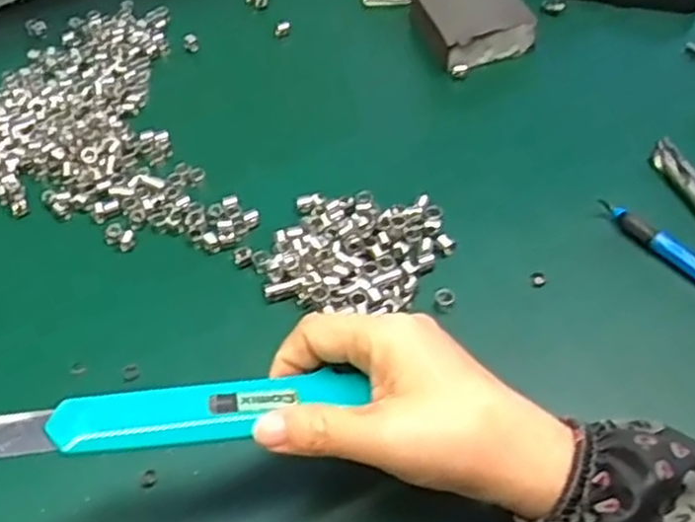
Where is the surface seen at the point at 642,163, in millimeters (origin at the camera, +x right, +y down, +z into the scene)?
(187, -62, 517)

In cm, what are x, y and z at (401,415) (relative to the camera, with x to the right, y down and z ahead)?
(1.9, 5.6, 28.7)

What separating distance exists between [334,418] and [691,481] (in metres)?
0.13

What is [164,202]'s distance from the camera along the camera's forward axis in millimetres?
484

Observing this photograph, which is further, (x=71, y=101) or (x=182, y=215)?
(x=71, y=101)

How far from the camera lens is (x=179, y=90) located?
0.61 meters

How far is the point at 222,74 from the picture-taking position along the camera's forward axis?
61.5 cm

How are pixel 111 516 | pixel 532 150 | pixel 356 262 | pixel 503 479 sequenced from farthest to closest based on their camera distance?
pixel 532 150
pixel 356 262
pixel 111 516
pixel 503 479

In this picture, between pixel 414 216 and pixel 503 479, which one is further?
pixel 414 216

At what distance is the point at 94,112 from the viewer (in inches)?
21.24

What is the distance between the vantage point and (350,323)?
12.33 inches

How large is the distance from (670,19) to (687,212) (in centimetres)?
22.0

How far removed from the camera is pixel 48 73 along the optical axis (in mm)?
584

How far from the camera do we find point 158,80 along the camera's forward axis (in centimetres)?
60.7

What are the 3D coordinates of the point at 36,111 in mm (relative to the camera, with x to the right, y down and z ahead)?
(-225, -108, 549)

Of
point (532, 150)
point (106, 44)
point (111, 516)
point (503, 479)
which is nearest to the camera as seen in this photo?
point (503, 479)

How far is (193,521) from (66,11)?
1.548 ft

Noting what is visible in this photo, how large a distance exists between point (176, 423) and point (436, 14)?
0.40m

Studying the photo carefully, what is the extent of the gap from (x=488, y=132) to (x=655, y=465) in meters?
0.31

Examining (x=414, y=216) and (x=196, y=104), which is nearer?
(x=414, y=216)

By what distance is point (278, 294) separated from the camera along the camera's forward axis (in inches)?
17.18

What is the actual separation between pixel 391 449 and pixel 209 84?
408 millimetres

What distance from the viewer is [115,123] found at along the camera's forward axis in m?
0.53
